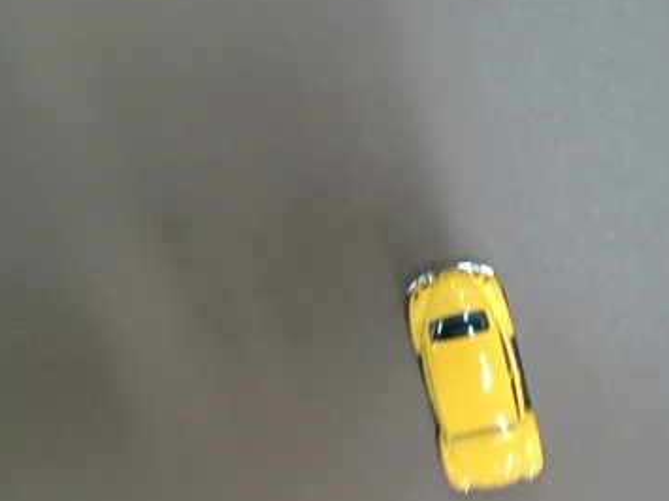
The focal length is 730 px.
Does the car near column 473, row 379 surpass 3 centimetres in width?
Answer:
yes
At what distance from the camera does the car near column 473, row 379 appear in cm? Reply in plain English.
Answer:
The car near column 473, row 379 sits about 31.8 centimetres away.
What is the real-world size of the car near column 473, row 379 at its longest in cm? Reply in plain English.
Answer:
My estimate is 10.5 centimetres.
